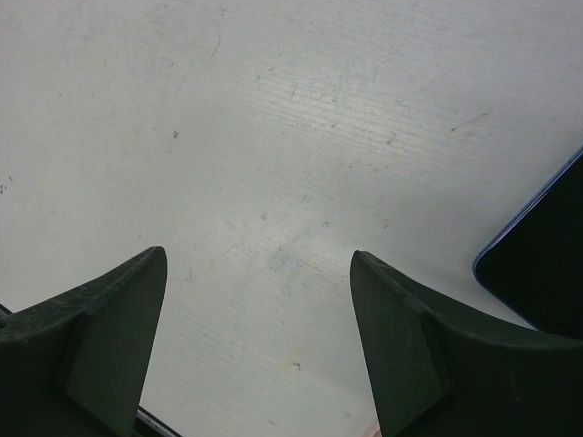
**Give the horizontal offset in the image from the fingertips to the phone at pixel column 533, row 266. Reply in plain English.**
The left-right offset of the phone at pixel column 533, row 266 with respect to the end effector is 14.8 cm to the right.

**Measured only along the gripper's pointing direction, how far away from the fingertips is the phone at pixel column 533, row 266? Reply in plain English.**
To be level with the phone at pixel column 533, row 266, the gripper must still advance 3.1 cm.

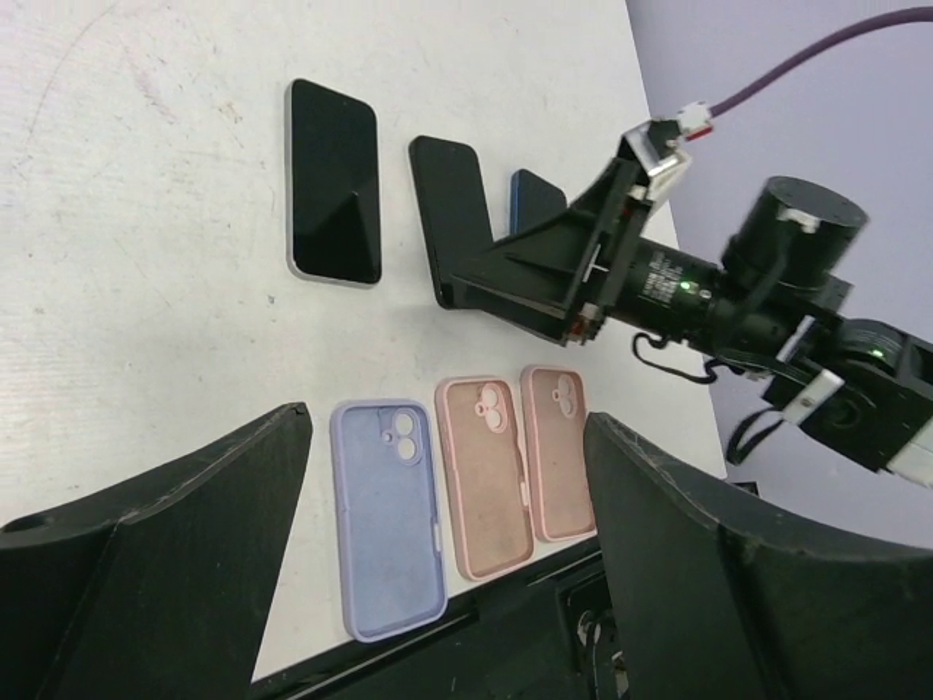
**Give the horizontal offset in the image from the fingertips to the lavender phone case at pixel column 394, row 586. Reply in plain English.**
The left-right offset of the lavender phone case at pixel column 394, row 586 with respect to the end effector is 4.2 cm to the left.

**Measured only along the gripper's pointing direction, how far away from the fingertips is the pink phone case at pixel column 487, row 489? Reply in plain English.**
To be level with the pink phone case at pixel column 487, row 489, the gripper must still advance 12.3 cm.

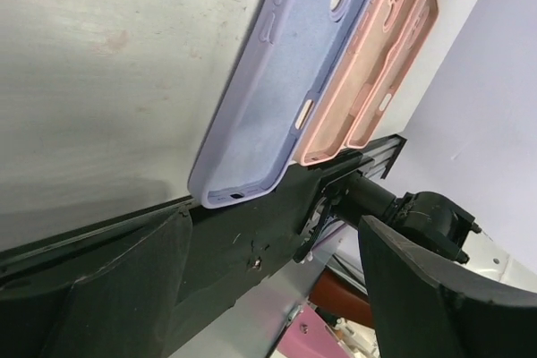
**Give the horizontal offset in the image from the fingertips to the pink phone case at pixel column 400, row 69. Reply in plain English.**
The left-right offset of the pink phone case at pixel column 400, row 69 with respect to the end effector is 11.8 cm to the right.

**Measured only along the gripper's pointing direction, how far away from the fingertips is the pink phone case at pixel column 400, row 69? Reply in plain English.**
To be level with the pink phone case at pixel column 400, row 69, the gripper must still advance 23.1 cm.

